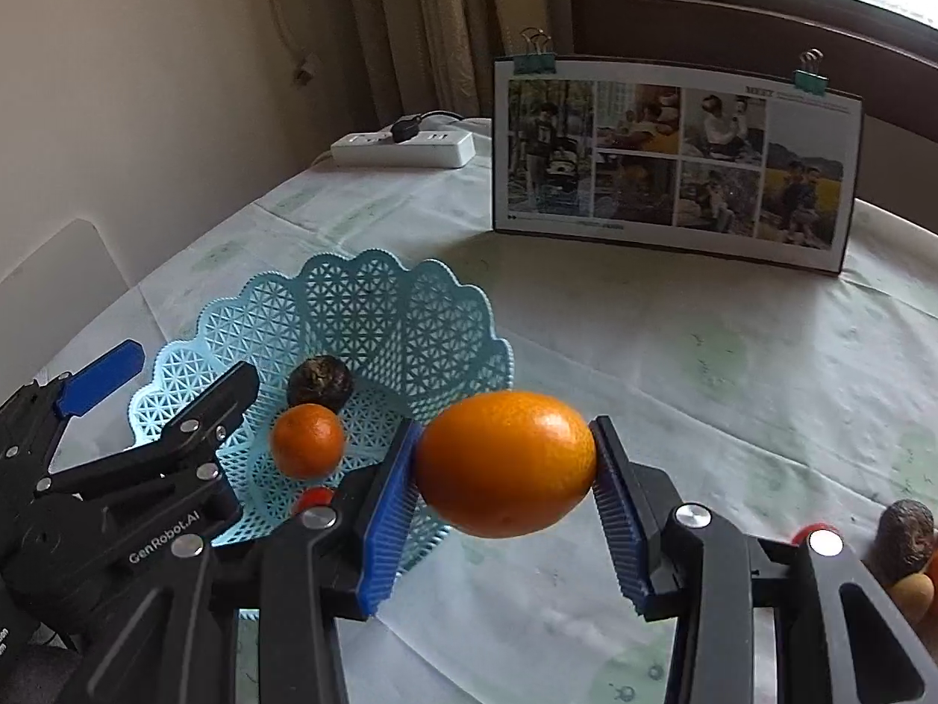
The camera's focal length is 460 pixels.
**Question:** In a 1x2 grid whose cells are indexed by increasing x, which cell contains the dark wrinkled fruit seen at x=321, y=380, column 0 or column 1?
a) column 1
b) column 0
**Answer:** b) column 0

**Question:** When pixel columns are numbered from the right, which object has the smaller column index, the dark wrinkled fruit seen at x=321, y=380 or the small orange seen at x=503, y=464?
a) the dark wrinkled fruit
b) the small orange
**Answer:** b) the small orange

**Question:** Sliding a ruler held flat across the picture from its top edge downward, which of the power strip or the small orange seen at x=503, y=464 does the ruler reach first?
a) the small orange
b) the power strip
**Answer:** b) the power strip

